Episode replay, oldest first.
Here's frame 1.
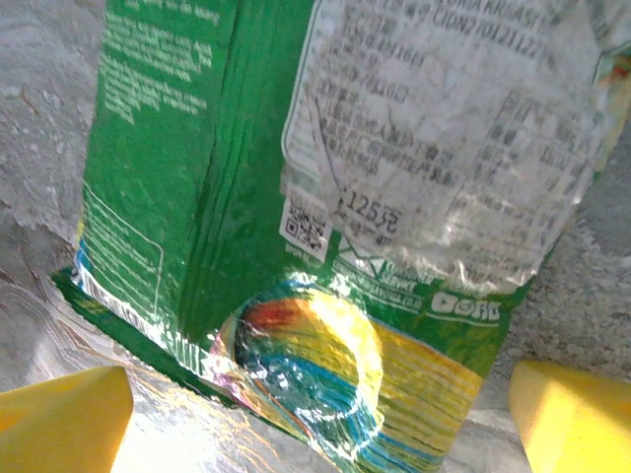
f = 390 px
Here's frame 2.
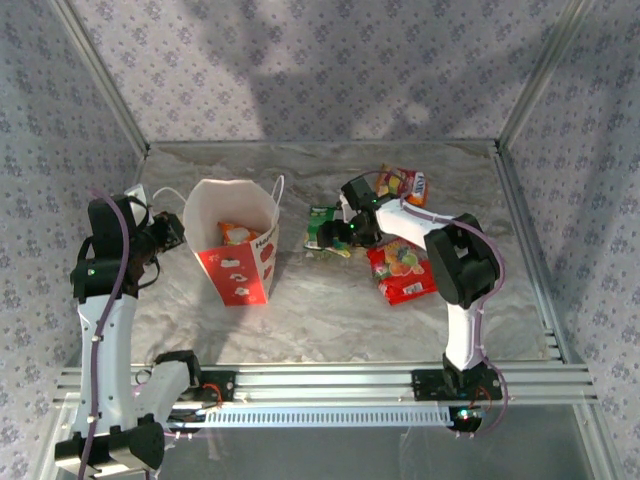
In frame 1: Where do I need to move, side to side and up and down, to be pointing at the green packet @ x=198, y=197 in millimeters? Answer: Left by 26 millimeters; up by 45 millimeters
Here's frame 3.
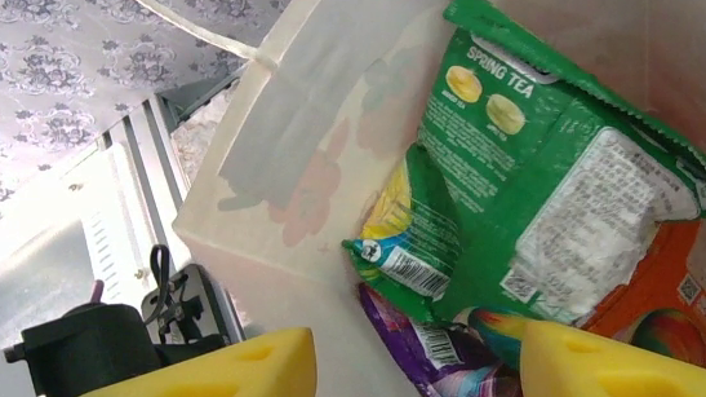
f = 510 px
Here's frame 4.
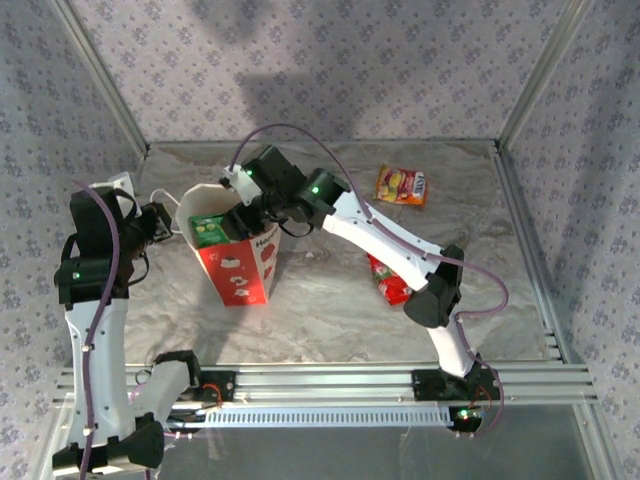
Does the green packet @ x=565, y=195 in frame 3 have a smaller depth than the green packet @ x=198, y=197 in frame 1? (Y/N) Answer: N
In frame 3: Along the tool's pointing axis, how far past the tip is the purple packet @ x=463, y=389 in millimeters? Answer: Around 92 millimeters
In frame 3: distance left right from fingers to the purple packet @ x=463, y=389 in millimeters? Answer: Right by 22 millimeters
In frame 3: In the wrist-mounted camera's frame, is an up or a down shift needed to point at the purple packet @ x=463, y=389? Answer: Down
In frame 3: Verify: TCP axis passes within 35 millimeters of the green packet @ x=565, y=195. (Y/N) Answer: N
